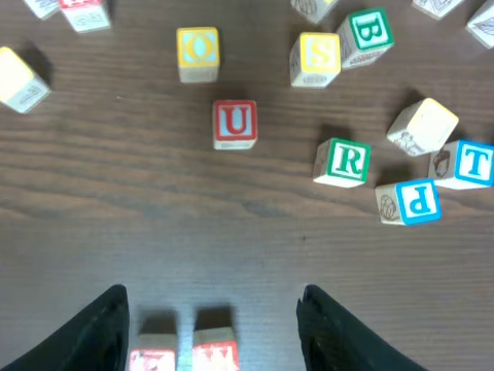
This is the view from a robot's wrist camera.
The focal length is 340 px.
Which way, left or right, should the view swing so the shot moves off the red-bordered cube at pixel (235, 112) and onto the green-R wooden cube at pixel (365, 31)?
right

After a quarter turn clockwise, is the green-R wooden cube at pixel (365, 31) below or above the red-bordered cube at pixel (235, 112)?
below

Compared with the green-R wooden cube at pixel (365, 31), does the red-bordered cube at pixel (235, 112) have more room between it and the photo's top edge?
yes

